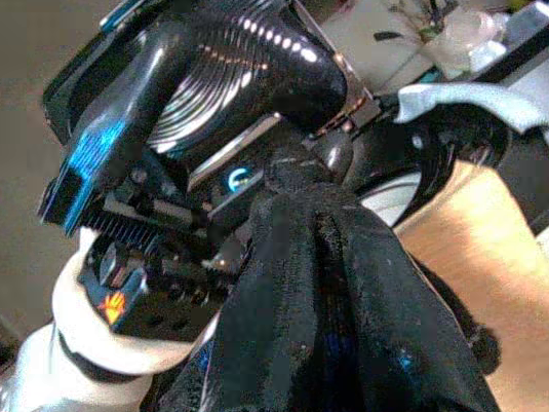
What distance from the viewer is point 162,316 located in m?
0.145

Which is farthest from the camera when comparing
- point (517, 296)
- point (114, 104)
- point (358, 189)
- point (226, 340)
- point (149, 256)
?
point (358, 189)

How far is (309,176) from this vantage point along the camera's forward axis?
131 mm

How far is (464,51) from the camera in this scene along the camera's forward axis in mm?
1038

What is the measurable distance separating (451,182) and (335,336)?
31.0 centimetres

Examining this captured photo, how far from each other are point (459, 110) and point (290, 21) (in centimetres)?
39.0

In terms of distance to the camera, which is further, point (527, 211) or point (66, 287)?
point (527, 211)

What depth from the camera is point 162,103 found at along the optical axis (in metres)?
0.120

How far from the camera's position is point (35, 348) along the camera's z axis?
0.644ft

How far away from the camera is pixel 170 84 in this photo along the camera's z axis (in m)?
0.117

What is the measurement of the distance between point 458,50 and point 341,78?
578 mm

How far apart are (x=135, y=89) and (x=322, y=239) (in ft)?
0.245

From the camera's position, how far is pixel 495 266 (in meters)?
0.309

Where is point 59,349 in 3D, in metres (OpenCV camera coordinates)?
(-0.091, 0.060, 0.180)

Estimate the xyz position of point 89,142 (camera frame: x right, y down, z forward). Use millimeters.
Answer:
(-57, -20, 128)

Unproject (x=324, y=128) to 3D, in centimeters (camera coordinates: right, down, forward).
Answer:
(8.5, -13.0, 68.9)

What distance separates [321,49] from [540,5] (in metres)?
0.657

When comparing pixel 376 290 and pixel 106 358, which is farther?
pixel 106 358

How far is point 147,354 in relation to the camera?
15.3 cm

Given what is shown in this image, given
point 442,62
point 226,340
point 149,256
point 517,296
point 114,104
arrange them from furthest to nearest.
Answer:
point 442,62 > point 517,296 > point 149,256 > point 114,104 > point 226,340

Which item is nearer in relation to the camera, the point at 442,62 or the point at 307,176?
the point at 307,176

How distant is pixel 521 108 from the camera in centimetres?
30.6

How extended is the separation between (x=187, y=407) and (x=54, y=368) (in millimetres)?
144
